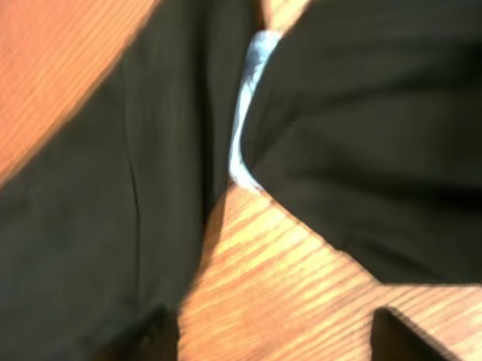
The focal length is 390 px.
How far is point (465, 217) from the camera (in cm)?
19.3
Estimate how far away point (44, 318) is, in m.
0.30
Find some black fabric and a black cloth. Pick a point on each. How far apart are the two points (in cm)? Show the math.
Black fabric: pixel (39, 275), depth: about 29.4 cm
Black cloth: pixel (454, 123), depth: about 18.7 cm
Gap in the image plane: about 28.1 cm
Depth gap = 29.4 - 18.7 = 10.7 cm
Distance = sqrt(gap in the image plane^2 + depth gap^2) = sqrt(28.1^2 + 10.7^2) = 30.1 cm
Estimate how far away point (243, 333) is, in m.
0.25
